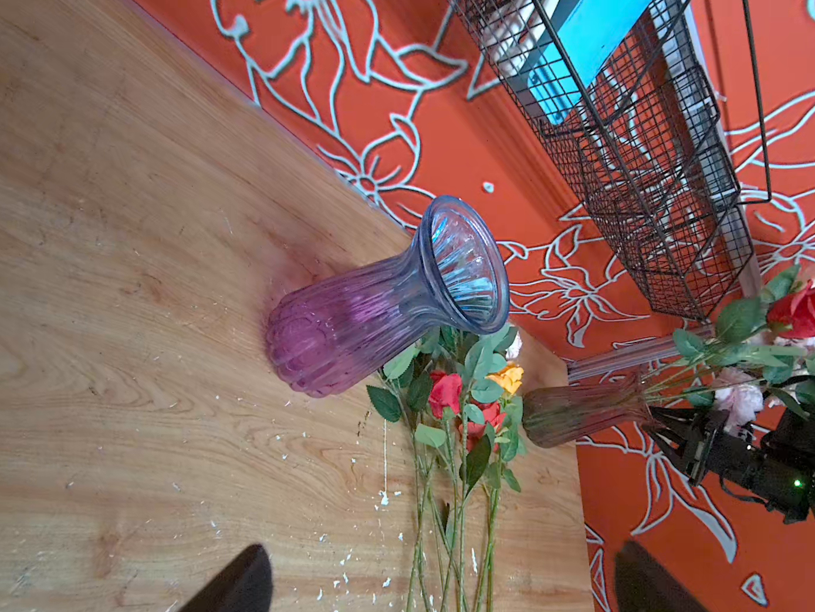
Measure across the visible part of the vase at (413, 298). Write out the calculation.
Physical span ≈ 22.2 cm
Edge pixels: (285, 381), (496, 245)
Apparent span = sqrt((496 - 285)^2 + (381 - 245)^2) = 251 px
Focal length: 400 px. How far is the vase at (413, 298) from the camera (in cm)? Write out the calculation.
Distance from the camera = focal length * physical span / apparent span = 400 * 22.2 / 251 = 35.4 cm
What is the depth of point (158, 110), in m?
0.368
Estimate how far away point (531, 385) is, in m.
0.801
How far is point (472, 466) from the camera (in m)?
0.521
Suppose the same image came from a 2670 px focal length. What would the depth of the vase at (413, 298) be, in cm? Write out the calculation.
Distance from the camera = focal length * physical span / apparent span = 2670 * 22.2 / 251 = 236.2 cm
